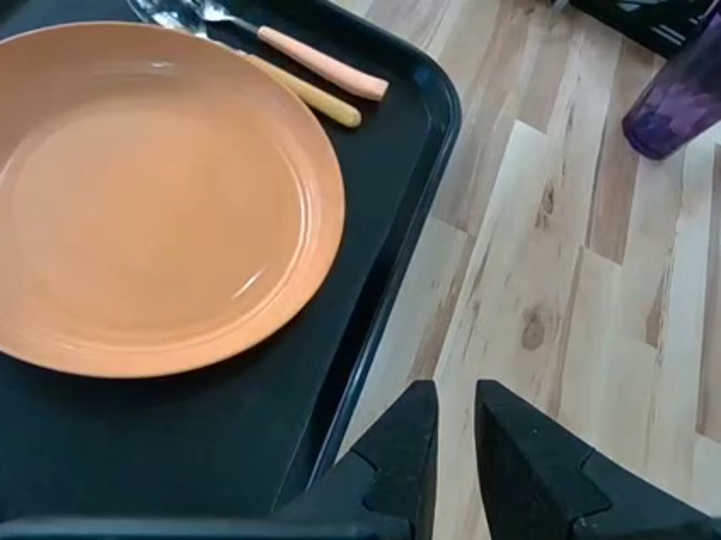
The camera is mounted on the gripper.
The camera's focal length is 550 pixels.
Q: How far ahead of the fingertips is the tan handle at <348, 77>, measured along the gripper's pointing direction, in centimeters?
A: Looks like 38.6 cm.
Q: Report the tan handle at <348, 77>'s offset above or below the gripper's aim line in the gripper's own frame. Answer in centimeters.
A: It's 8.1 cm up in the gripper's frame.
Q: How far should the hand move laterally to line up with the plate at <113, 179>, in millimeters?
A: Looks like 206 mm to the left.
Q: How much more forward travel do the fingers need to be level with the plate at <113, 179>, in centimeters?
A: It's 26.9 cm.
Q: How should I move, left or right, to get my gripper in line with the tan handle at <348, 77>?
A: Pretty sure it's left.
